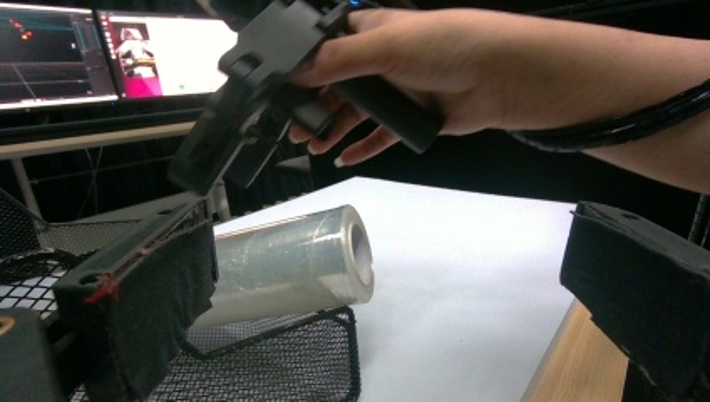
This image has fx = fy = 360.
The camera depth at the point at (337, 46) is 18.3cm.
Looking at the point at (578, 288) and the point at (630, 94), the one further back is the point at (630, 94).
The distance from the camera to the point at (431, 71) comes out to 18.0cm.
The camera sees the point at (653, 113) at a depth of 15.1cm.
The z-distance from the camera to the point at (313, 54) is 18.4cm.
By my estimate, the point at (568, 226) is 48.2cm from the camera.
